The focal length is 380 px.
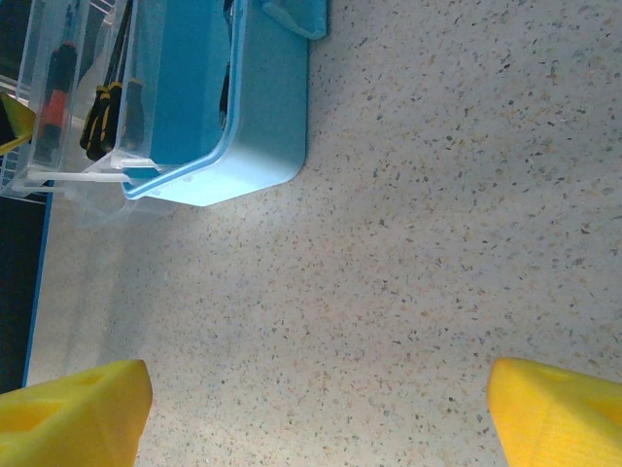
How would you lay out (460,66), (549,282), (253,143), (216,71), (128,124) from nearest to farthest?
1. (549,282)
2. (460,66)
3. (253,143)
4. (128,124)
5. (216,71)

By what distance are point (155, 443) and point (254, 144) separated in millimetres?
294

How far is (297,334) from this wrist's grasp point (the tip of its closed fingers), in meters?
0.164

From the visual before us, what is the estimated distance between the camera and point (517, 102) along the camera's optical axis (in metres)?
0.184

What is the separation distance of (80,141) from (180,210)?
10.9cm

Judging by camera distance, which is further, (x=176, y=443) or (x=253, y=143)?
(x=176, y=443)

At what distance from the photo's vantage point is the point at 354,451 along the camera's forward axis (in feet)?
0.697

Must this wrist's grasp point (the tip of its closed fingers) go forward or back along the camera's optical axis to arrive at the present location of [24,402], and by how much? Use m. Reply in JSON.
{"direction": "back", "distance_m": 0.022}

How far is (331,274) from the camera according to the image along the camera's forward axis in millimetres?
243

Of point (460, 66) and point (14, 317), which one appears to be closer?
point (460, 66)

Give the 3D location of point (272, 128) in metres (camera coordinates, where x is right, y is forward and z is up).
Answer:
(-0.026, 0.244, 0.070)

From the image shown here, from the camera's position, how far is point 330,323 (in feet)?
0.780

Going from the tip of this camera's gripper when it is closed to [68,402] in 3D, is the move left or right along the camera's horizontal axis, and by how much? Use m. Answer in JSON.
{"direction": "left", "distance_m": 0.046}

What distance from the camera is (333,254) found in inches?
9.66

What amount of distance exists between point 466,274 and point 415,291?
0.095 feet

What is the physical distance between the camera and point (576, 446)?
63 millimetres

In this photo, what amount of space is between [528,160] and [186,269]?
0.968 feet

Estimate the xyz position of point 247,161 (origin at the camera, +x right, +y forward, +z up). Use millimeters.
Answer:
(-41, 240, 48)

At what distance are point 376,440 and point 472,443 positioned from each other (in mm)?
52

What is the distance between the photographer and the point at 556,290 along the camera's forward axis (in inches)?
6.35

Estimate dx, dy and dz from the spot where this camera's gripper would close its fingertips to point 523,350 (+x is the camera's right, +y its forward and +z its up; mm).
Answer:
(91, 73, -15)

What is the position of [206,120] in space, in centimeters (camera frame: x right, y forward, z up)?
(-10.4, 37.2, 11.5)

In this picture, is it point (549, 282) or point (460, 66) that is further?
point (460, 66)

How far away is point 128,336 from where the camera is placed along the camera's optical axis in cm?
41.9

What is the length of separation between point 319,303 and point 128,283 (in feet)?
0.950

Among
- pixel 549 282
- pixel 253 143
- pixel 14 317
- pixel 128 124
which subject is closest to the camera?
pixel 549 282

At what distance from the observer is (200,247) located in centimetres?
35.0
